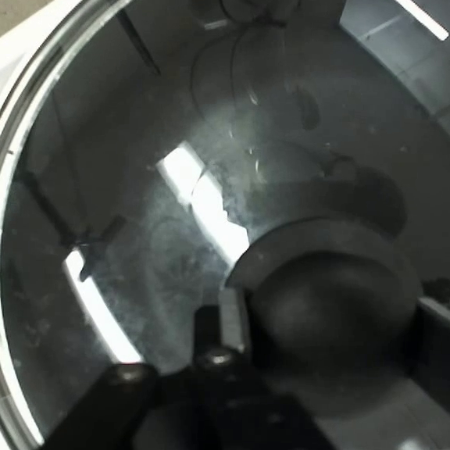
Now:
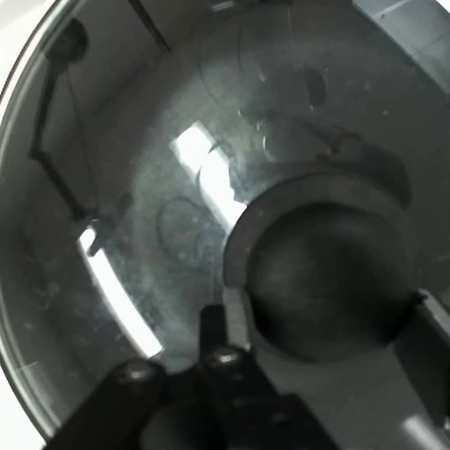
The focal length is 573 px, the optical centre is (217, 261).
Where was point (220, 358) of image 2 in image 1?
on the gripper
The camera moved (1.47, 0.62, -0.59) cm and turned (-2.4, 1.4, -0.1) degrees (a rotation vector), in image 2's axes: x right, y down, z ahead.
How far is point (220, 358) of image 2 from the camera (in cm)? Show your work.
Match in image 1: it moves with the camera, so can't triangulate
Depth by eye ≈ 12.5 cm
